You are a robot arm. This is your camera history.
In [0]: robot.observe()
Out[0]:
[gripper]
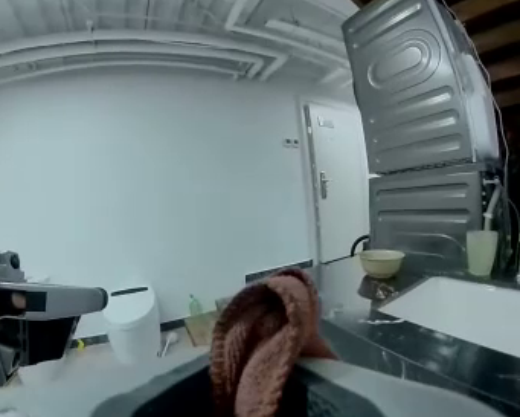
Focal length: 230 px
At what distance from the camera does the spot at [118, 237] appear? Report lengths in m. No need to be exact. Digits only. 1.8
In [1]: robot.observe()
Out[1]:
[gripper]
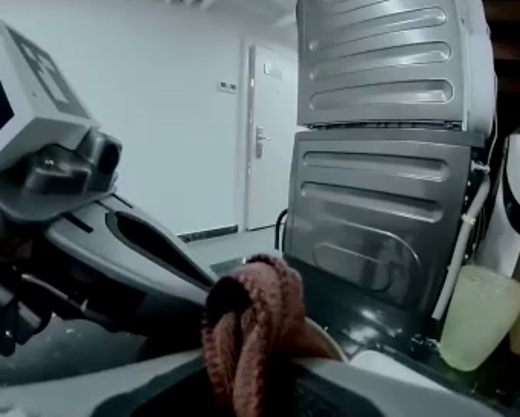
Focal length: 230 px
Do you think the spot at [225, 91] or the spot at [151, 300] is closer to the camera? spot at [151, 300]
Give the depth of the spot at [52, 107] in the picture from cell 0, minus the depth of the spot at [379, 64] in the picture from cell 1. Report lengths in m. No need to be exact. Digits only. 1.0
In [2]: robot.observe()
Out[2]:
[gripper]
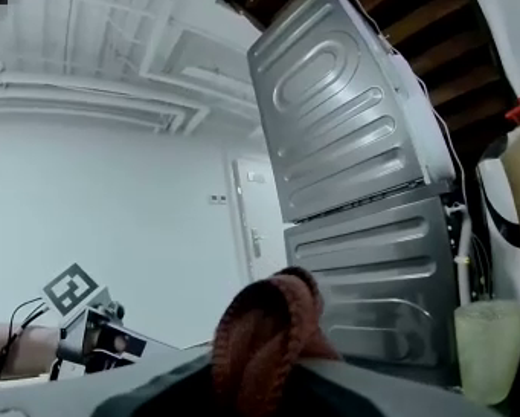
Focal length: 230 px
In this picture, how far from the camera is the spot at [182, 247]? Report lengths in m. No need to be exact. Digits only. 2.0
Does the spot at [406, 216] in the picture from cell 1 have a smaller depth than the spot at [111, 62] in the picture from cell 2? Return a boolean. True
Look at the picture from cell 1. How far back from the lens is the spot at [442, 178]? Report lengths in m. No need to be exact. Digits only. 0.5
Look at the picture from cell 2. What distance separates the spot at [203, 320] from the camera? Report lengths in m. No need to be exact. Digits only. 2.0
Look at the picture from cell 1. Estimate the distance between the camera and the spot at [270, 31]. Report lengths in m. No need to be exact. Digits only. 2.3
